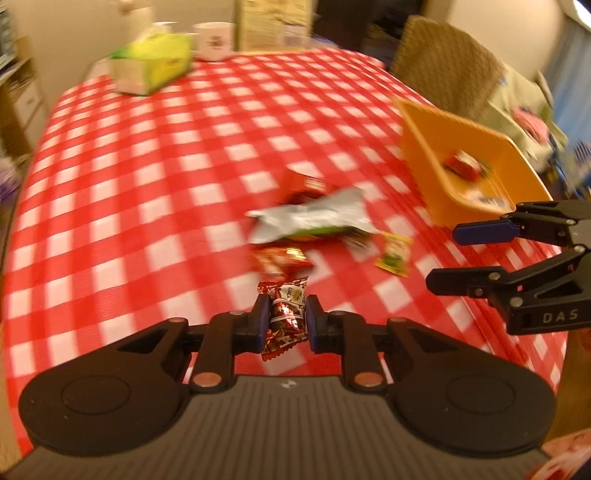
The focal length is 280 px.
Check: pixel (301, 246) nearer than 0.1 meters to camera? No.
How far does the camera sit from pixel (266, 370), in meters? Around 0.176 meters.
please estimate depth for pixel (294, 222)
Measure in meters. Around 0.232 meters.
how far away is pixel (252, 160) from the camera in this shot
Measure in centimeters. Around 30.6 centimeters.
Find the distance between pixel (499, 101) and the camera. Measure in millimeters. Around 1763 millimeters.
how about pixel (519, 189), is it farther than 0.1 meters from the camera Yes.
